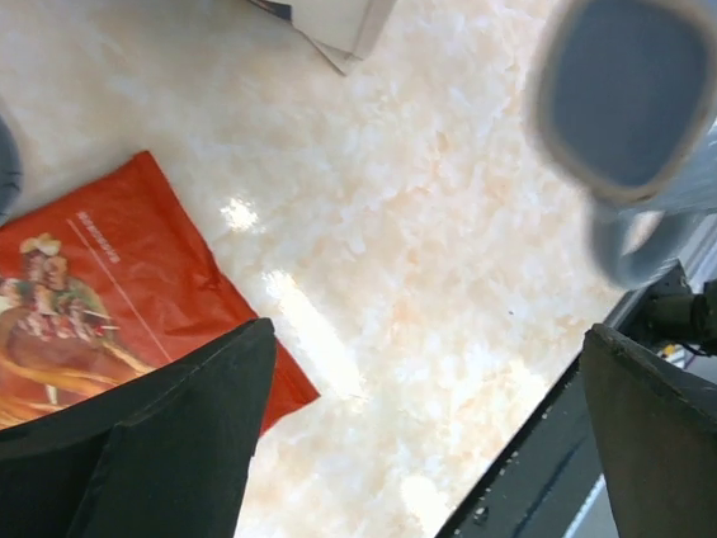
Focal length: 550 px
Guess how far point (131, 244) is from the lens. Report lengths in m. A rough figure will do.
0.34 metres
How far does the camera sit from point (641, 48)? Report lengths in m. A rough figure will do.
0.10 metres
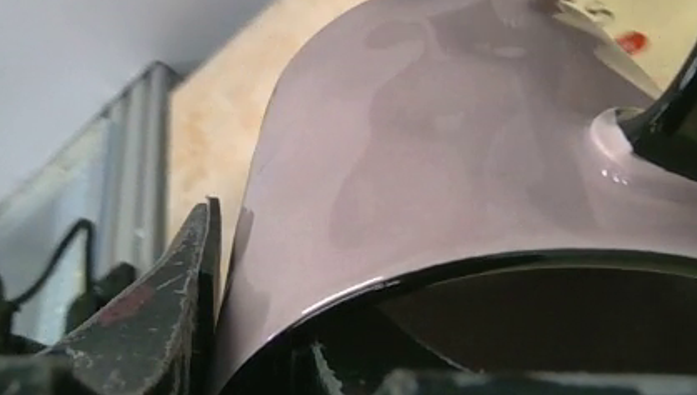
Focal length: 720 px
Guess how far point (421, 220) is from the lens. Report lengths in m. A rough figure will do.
0.08 metres
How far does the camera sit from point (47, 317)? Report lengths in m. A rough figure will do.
0.53 metres
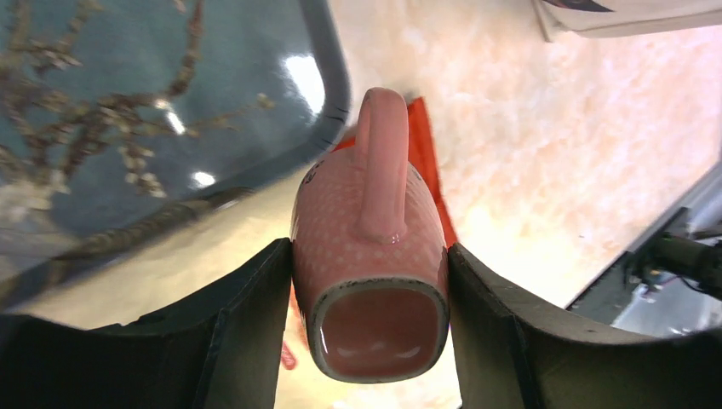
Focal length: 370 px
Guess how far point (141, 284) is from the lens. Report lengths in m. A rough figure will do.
0.20 metres
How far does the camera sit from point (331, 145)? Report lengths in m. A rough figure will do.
0.24 metres
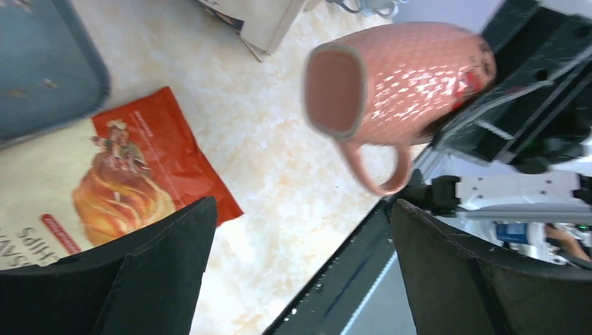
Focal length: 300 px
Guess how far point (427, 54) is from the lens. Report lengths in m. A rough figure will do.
0.16 metres
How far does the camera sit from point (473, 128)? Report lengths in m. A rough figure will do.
0.19 metres
